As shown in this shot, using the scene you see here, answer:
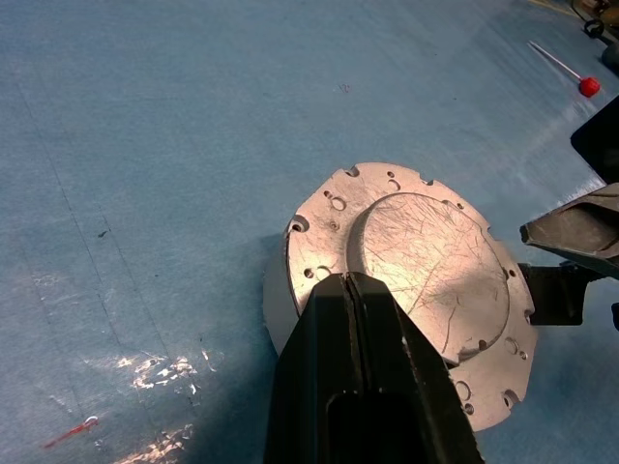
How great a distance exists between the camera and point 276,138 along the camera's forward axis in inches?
7.80

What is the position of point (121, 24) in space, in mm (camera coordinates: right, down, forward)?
(-97, -109, 191)

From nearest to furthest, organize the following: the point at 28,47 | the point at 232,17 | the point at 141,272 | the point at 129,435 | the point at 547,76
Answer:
the point at 129,435, the point at 141,272, the point at 28,47, the point at 232,17, the point at 547,76

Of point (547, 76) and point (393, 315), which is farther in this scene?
point (547, 76)

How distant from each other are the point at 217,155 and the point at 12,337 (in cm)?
10.3

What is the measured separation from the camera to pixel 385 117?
0.26 m

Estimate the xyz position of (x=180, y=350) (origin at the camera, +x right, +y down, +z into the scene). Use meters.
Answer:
(-0.042, 0.037, 0.122)

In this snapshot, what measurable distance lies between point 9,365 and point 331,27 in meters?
0.30

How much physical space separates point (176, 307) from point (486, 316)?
10.1 cm

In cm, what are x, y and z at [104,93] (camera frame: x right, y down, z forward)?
(-9.0, -6.2, 16.3)

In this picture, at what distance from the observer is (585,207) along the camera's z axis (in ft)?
0.46

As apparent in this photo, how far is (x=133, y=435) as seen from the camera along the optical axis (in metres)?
0.10

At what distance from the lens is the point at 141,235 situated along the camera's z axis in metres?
0.14

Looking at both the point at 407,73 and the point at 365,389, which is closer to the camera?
the point at 365,389

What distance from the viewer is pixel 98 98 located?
160 mm

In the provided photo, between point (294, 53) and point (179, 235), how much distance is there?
170 millimetres

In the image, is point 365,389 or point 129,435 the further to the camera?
point 129,435

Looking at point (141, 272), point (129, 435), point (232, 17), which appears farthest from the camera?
point (232, 17)

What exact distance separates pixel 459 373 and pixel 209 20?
0.23 m

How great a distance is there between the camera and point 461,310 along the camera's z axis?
0.11 m

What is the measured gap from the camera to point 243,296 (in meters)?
0.14

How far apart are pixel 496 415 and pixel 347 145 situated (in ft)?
0.53

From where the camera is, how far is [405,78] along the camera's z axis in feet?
1.01
